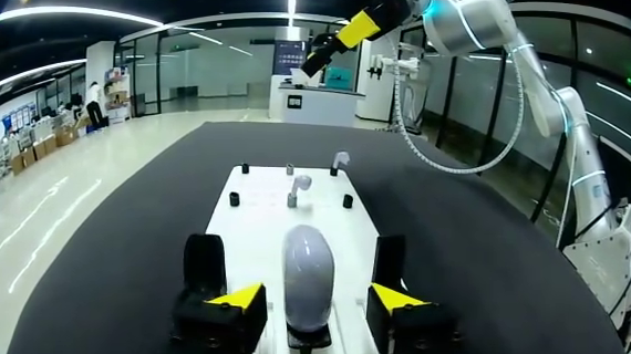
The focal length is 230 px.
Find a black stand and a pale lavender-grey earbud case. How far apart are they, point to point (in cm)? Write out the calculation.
Black stand: at (309, 342), depth ≈ 9.5 cm
Pale lavender-grey earbud case: at (308, 276), depth ≈ 8.9 cm
Difference in the image plane ≈ 3.7 cm
Depth difference = 9.5 - 8.9 = 0.6 cm
Distance = √(difference in the image plane² + depth difference²) = √(3.7² + 0.6²) = 3.7 cm
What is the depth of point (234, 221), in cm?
21.5
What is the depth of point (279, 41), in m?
3.50
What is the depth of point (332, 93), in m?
2.34
